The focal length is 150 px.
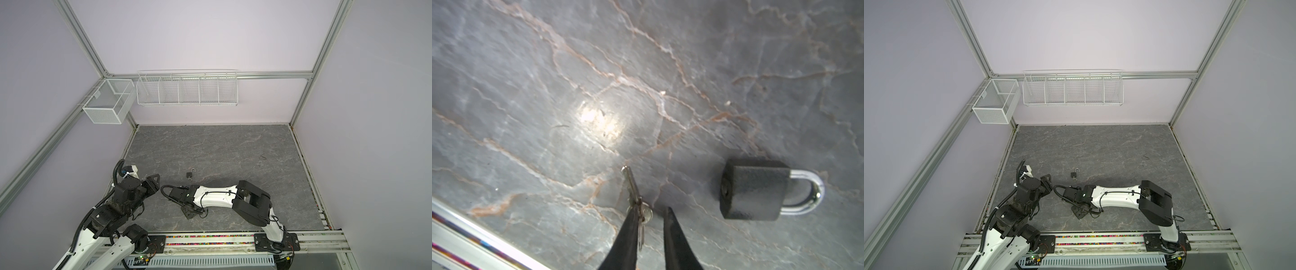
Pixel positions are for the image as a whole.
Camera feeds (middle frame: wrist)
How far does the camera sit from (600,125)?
0.278ft

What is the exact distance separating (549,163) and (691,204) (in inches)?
3.60

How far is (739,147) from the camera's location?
85mm

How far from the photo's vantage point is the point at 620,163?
90 mm

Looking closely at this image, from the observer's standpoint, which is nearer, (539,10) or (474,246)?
(539,10)

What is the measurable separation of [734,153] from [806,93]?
4.4 cm

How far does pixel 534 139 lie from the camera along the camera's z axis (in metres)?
0.089

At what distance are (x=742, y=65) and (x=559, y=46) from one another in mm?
90

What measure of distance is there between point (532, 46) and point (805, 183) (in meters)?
0.165

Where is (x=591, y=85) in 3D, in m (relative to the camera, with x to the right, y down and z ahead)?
(-0.031, -0.022, 0.079)

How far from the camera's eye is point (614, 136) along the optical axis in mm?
86

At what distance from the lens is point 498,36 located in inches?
2.96

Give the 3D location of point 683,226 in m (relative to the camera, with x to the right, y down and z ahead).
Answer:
(0.022, 0.060, 0.101)

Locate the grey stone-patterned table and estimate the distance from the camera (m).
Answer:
(571, 70), 0.078 m

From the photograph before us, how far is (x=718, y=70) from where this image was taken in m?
0.075

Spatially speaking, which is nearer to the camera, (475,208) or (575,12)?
(575,12)

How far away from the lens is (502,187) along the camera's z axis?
99mm
